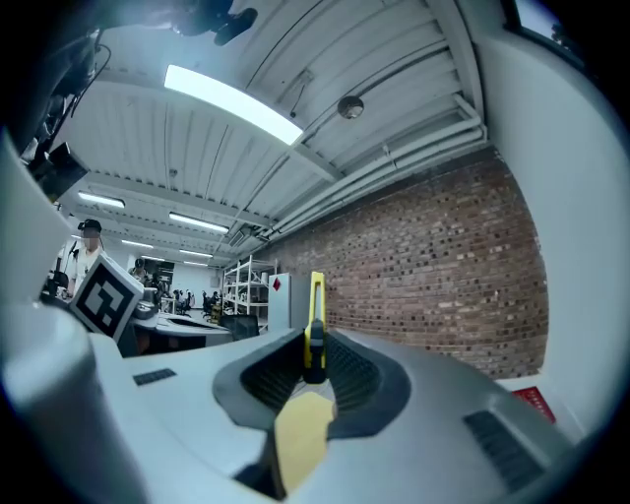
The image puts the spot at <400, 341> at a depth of 1.27 m.
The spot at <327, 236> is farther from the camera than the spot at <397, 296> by 0.86 m.
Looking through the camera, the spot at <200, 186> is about 1.89 m away.
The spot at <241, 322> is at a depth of 1.54 m.
